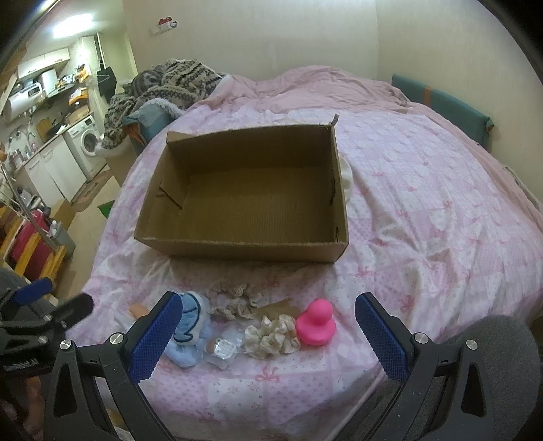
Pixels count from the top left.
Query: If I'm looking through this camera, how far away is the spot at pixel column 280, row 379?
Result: Roughly 17.9 cm from the viewpoint.
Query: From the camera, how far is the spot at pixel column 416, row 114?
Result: It's 71.6 cm away.
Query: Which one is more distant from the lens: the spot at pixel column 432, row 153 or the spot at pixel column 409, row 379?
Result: Farther: the spot at pixel column 432, row 153
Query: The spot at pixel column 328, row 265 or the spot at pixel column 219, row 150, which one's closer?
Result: That would be the spot at pixel column 328, row 265.
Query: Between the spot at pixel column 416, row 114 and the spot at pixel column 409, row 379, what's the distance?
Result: The distance is about 116.0 cm.
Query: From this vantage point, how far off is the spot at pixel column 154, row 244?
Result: Looks like 27.3 cm.
